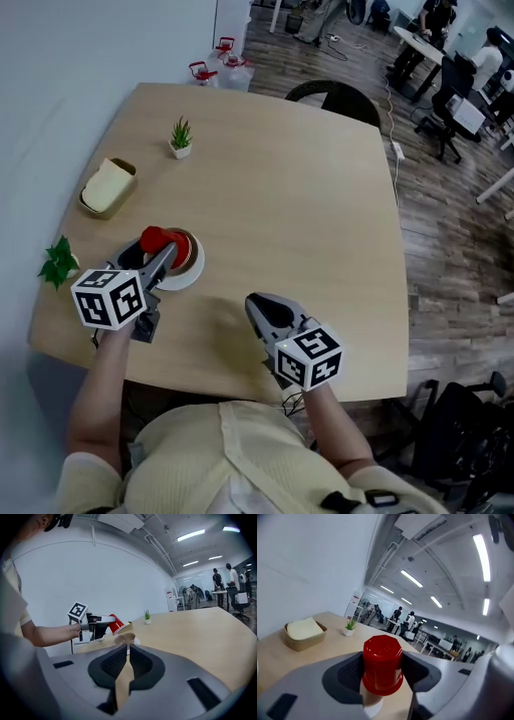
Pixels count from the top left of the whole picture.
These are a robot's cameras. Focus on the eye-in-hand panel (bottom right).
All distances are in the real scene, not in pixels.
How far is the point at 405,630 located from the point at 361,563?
8.857ft

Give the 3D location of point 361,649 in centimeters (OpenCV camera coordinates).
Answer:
(-12.6, 16.9, 33.3)

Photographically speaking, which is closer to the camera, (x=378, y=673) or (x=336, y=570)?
(x=378, y=673)

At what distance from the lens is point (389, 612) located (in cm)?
525.7

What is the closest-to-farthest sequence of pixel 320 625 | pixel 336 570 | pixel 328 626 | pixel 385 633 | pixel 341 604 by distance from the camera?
pixel 320 625 < pixel 328 626 < pixel 336 570 < pixel 385 633 < pixel 341 604

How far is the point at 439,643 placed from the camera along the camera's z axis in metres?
2.150

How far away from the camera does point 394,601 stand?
5280 millimetres

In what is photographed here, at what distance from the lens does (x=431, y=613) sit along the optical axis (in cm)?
478.1

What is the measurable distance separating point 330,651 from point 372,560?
12.980ft

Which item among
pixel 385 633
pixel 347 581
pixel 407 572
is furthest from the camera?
pixel 407 572

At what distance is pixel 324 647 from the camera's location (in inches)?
8.28

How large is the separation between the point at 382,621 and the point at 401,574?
341.8 centimetres

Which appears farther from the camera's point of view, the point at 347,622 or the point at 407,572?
the point at 407,572

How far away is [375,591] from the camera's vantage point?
508.2cm

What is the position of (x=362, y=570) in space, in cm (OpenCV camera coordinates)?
(-73.2, -152.9, 201.7)

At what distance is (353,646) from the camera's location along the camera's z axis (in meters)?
0.326

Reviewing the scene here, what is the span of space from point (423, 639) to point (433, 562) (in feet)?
14.915

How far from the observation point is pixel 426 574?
113.25 inches

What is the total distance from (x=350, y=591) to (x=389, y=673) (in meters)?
2.088

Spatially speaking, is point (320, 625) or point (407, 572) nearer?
point (320, 625)

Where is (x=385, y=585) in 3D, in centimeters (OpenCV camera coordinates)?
(-0.2, -242.5, 514.5)

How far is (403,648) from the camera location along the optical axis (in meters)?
0.612

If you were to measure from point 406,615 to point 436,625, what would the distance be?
2313 millimetres
